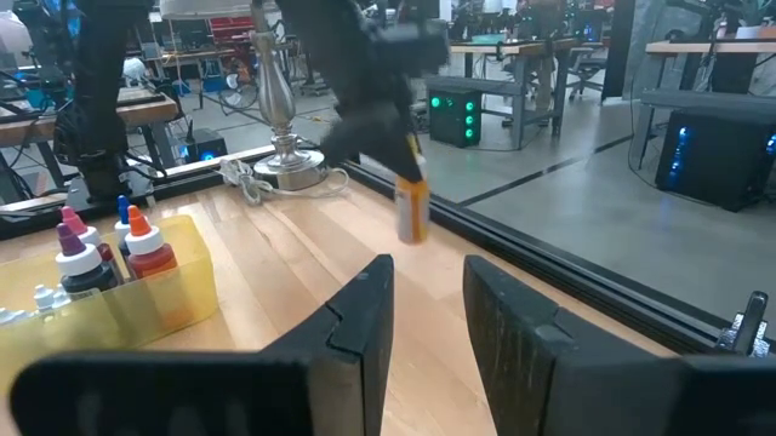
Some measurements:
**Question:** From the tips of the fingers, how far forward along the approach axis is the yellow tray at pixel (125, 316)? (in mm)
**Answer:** around 181 millimetres

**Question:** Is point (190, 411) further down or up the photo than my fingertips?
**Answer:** down

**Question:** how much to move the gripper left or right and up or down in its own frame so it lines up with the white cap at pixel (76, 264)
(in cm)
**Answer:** left 25.8 centimetres, down 8.8 centimetres

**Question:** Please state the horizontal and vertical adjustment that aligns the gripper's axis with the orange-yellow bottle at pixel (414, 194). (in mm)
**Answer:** right 18 millimetres, down 61 millimetres

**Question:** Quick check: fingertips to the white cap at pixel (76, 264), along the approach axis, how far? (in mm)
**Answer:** around 181 millimetres

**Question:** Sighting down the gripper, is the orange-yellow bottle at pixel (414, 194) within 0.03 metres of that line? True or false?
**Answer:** false

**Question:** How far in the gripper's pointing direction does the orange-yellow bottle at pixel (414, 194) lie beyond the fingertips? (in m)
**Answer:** around 0.282 metres

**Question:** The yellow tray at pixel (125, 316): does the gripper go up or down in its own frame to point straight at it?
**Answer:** down

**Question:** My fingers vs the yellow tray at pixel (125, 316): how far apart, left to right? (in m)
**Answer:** left 0.231 metres

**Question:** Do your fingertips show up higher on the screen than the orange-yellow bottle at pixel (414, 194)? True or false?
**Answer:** false

